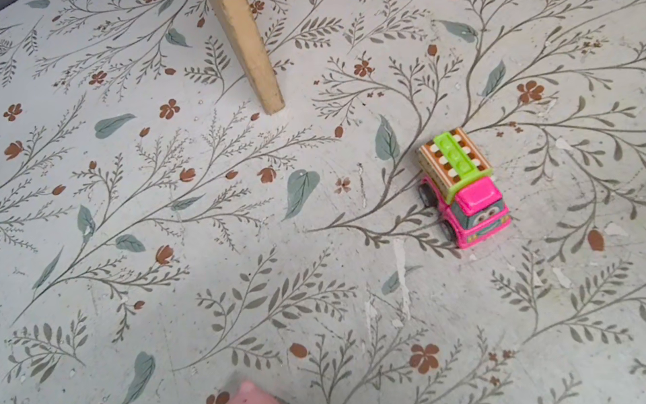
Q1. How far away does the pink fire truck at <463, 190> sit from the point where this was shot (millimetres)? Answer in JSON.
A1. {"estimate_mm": 222}

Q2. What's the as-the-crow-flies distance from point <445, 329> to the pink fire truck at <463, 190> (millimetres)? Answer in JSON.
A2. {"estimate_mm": 64}

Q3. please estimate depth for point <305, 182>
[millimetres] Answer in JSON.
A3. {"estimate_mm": 278}

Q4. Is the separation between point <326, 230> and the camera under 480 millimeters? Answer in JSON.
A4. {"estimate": true}

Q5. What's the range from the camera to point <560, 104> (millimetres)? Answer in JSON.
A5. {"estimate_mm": 269}

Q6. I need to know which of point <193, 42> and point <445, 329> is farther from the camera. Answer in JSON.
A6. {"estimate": "point <193, 42>"}

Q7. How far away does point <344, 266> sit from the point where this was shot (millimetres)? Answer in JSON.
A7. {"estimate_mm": 248}

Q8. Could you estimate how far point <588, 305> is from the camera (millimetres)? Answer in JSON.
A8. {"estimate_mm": 216}

